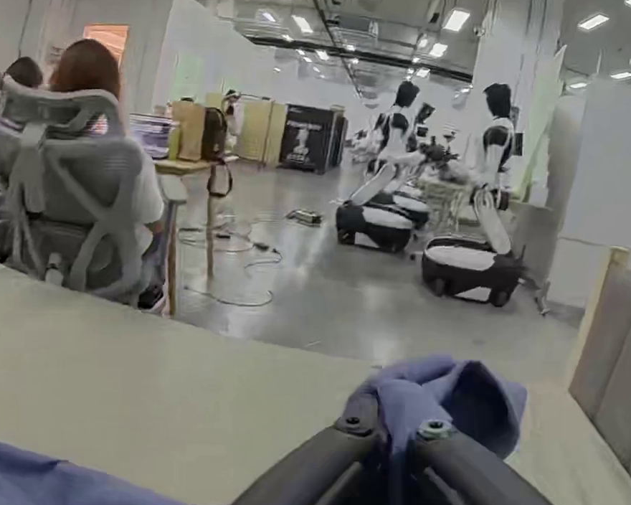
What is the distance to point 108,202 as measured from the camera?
101.2cm

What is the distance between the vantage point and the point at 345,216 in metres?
3.612

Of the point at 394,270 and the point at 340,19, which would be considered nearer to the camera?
the point at 394,270

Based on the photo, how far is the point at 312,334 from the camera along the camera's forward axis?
2.032 meters

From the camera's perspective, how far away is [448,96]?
6.604 metres

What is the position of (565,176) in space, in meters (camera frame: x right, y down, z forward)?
(1.807, -0.550, 2.550)

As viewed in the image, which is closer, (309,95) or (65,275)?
(65,275)

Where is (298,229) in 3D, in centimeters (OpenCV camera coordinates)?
(-16.5, -22.1, 394.3)

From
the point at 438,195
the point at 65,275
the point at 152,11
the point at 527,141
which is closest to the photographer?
the point at 65,275

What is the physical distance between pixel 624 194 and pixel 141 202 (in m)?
2.905

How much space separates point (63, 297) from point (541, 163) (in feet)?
11.036

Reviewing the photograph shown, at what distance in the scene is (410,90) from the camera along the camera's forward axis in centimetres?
338.5

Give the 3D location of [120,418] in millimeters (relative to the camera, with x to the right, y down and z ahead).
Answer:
(-350, 285, 638)

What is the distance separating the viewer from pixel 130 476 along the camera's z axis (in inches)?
20.62

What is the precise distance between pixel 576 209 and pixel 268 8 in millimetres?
7091

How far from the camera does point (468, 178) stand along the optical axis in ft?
8.185

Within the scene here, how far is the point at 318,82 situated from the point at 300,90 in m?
0.390

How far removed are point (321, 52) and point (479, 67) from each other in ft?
11.088

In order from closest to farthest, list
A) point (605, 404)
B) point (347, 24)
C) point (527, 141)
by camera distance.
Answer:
point (605, 404) → point (527, 141) → point (347, 24)

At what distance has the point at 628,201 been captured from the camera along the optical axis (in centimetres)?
227.2

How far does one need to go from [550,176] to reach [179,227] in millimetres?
3092

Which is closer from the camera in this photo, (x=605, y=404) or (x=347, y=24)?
(x=605, y=404)

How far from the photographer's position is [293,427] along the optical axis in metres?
0.700
